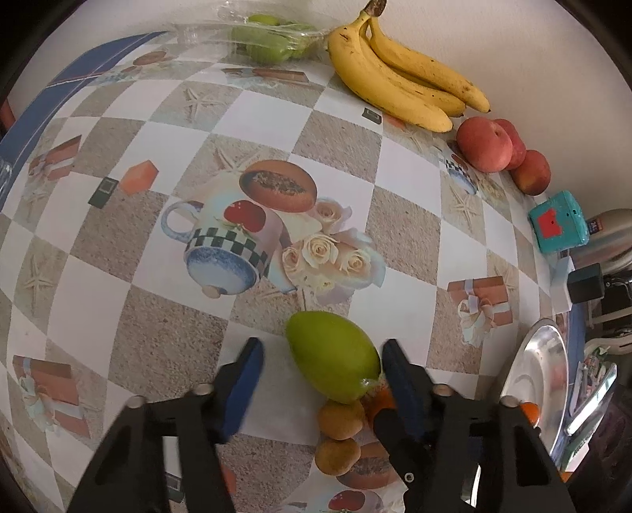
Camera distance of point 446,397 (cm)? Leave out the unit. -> 6.9
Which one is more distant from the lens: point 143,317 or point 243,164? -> point 243,164
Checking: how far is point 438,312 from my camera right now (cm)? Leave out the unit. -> 16.3
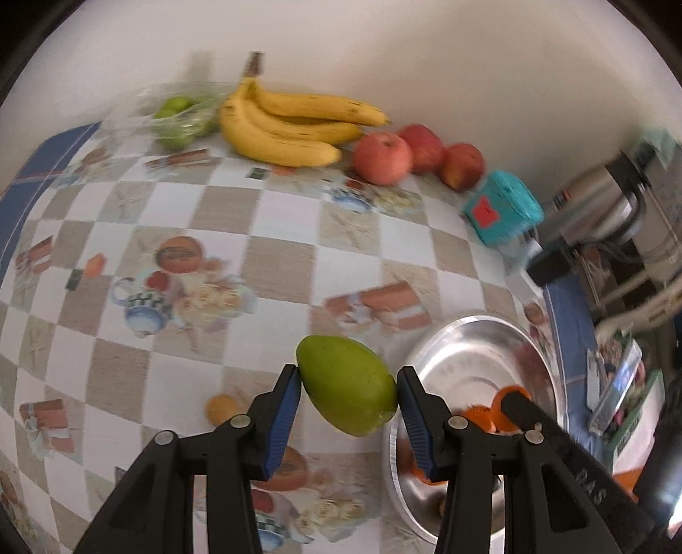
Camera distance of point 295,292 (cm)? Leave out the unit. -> 22.8
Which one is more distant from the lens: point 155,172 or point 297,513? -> point 155,172
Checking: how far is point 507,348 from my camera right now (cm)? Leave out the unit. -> 24.5
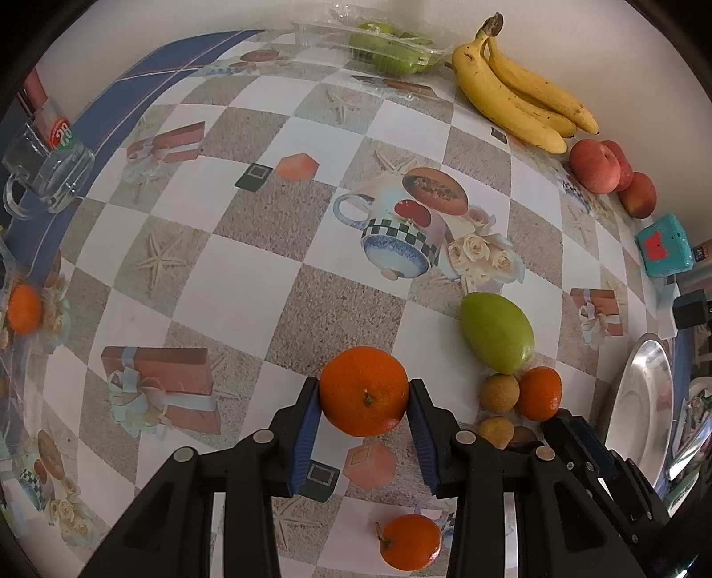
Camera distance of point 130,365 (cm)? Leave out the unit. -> 12.7
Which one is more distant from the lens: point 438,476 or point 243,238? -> point 243,238
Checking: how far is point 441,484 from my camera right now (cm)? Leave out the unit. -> 6.0
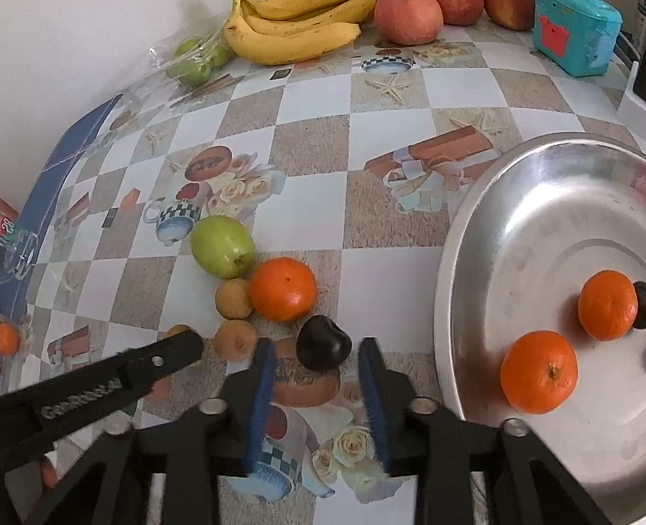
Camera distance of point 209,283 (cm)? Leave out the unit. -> 21.1
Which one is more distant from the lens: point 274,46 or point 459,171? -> point 274,46
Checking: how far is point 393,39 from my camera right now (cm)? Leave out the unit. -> 26.3
